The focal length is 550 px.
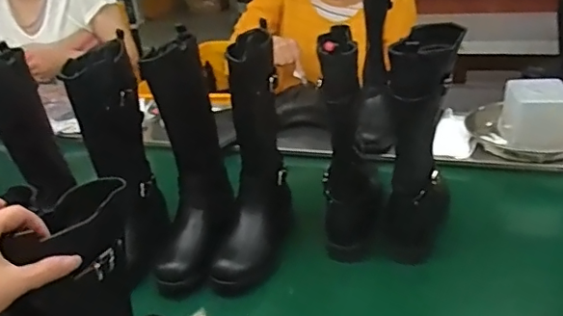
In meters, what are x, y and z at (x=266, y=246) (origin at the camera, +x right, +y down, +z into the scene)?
(-0.024, 0.140, 0.877)

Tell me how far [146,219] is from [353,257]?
35.0 cm

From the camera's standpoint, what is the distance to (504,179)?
108.7 centimetres

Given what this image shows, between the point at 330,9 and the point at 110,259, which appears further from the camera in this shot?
the point at 330,9

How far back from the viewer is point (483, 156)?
107.4 cm

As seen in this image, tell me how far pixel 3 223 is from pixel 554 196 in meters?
0.963

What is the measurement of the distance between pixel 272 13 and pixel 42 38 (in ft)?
2.074

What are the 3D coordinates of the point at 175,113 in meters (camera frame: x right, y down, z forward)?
(-0.164, -0.070, 0.859)

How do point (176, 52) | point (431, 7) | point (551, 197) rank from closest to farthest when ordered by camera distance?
point (176, 52), point (551, 197), point (431, 7)

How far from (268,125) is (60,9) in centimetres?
96.8

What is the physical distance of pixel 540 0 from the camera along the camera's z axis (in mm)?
2039

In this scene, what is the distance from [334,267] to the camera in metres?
0.862

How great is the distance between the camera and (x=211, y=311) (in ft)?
2.704

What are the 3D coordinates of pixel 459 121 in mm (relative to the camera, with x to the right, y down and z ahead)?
(377, -77, 1171)

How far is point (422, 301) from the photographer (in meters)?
0.894

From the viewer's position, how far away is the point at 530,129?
1006 millimetres

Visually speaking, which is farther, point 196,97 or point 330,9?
point 330,9

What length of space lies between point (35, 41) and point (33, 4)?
0.343 ft

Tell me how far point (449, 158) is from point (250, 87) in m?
0.463

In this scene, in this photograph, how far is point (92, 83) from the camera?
777mm

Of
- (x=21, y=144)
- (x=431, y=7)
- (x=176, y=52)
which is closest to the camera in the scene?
(x=176, y=52)

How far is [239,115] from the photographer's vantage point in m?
0.820

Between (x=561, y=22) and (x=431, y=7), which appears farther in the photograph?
(x=431, y=7)
